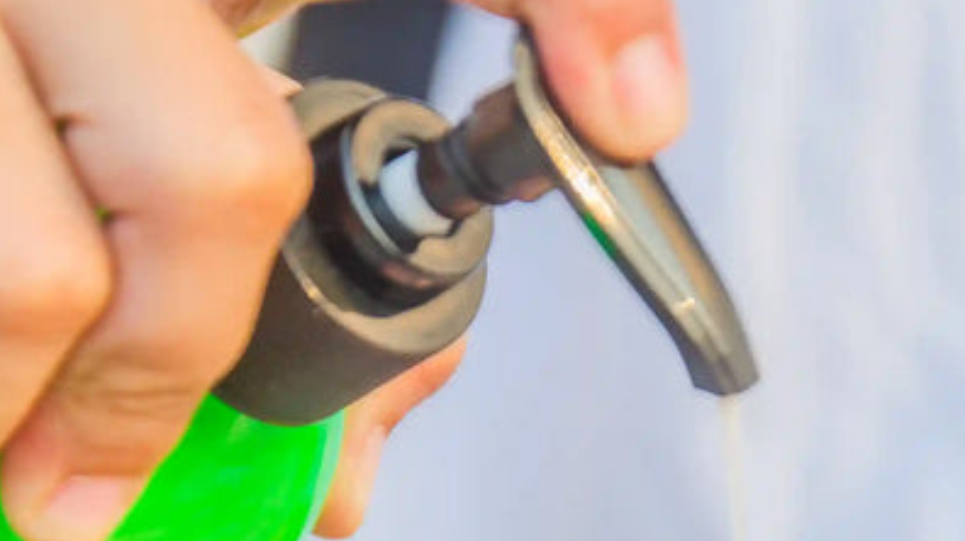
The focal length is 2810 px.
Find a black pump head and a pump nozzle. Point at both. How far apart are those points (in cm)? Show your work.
Black pump head: pixel (442, 235), depth: about 32.6 cm
Pump nozzle: pixel (603, 201), depth: about 31.2 cm
Offset across the image: about 1.9 cm
Depth offset = 32.6 - 31.2 = 1.4 cm
Total distance = sqrt(offset across the image^2 + depth offset^2) = sqrt(1.9^2 + 1.4^2) = 2.4 cm
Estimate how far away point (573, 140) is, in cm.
31.1
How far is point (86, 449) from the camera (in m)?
0.324
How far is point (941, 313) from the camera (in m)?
0.447
